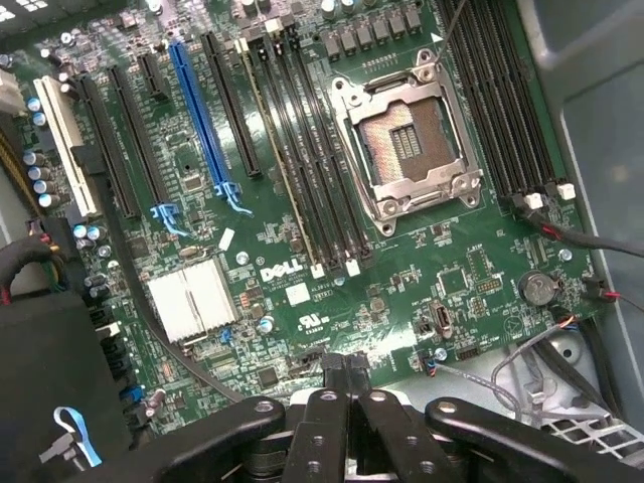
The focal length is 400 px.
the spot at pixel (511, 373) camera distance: 275 mm.
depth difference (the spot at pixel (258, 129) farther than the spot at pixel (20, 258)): 57 mm.
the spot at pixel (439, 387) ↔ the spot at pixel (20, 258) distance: 261 mm.
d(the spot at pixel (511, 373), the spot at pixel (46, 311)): 289 mm.
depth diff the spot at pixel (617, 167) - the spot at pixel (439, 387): -62 mm.
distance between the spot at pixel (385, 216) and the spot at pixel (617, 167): 128 mm.
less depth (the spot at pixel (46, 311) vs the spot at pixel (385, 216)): The spot at pixel (46, 311).
